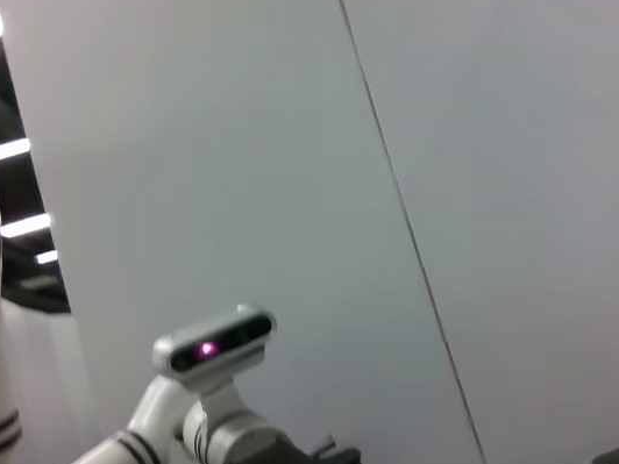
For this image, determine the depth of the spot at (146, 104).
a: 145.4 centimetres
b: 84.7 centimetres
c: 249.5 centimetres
b
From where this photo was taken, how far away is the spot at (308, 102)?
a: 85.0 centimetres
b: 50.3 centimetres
a
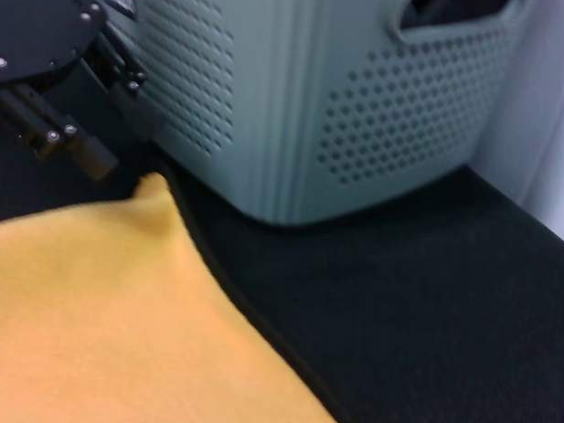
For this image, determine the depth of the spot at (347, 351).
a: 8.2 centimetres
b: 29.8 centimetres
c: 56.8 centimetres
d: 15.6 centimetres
b
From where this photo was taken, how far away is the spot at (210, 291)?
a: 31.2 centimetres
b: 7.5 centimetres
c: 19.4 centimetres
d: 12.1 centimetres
a
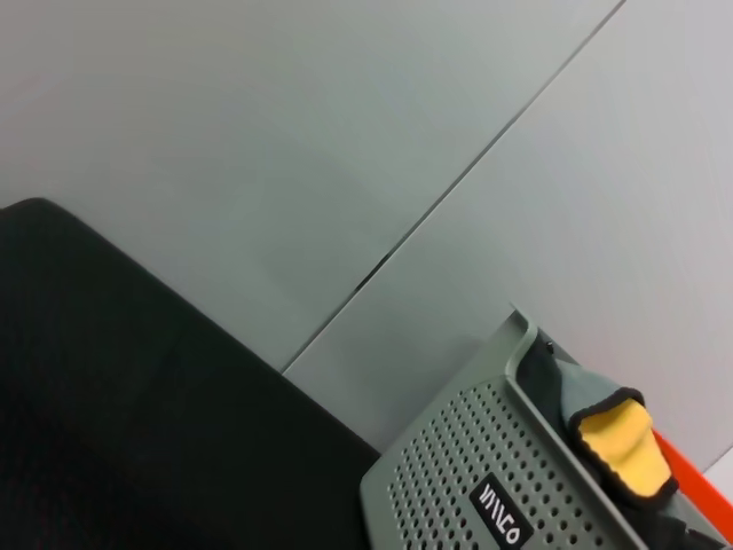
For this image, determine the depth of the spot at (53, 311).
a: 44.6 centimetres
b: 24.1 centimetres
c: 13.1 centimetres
a
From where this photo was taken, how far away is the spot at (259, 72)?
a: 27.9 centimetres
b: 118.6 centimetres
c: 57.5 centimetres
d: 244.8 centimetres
c
